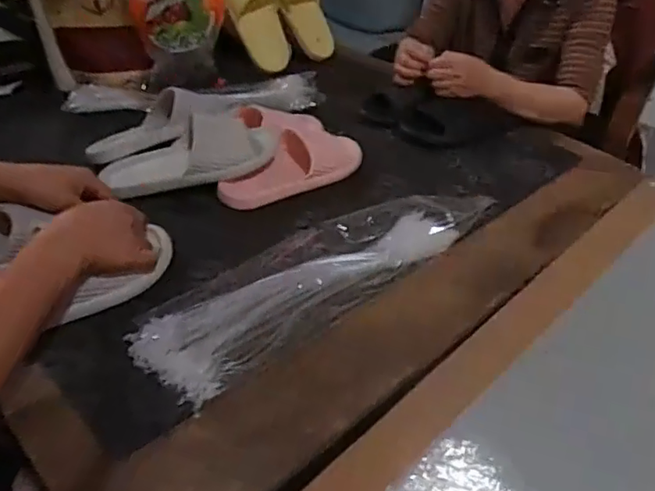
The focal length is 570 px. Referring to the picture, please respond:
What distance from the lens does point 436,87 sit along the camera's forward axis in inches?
40.64

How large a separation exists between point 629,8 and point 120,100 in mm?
1241

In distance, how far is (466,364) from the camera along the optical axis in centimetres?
60.8

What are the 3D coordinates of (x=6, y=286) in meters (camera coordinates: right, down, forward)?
(-0.301, 0.038, 0.553)

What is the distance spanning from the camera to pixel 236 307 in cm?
64.9

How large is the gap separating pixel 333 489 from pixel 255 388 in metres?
0.13

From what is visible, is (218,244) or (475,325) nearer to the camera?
(475,325)

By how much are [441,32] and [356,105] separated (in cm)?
41.9

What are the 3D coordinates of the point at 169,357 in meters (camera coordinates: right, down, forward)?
(-0.161, 0.114, 0.592)

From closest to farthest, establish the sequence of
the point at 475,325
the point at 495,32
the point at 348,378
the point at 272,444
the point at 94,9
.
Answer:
the point at 272,444
the point at 348,378
the point at 475,325
the point at 94,9
the point at 495,32

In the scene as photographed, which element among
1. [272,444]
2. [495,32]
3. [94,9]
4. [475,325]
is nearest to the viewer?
[272,444]

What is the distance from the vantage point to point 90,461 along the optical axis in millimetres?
515

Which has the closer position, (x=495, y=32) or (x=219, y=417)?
(x=219, y=417)

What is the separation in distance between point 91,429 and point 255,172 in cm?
44.6

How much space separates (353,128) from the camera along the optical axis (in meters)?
1.06

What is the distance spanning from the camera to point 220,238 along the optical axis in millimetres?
771

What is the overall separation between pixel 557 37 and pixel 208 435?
3.714 feet

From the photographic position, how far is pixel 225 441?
537 mm

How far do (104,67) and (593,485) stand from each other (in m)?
1.18

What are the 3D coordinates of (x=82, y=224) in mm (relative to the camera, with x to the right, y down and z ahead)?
(-261, -23, 623)

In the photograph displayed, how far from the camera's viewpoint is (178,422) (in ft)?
1.80

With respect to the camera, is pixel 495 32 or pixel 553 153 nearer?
pixel 553 153

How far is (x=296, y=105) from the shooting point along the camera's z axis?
1113 millimetres
